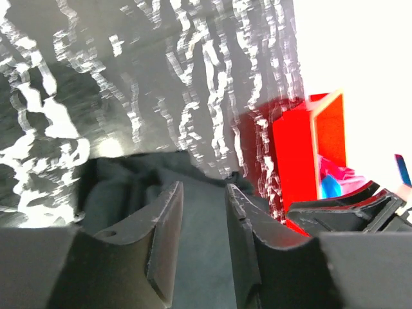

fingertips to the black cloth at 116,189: 10.3cm
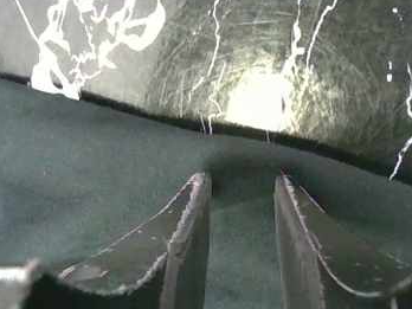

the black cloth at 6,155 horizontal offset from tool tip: left by 10.3cm
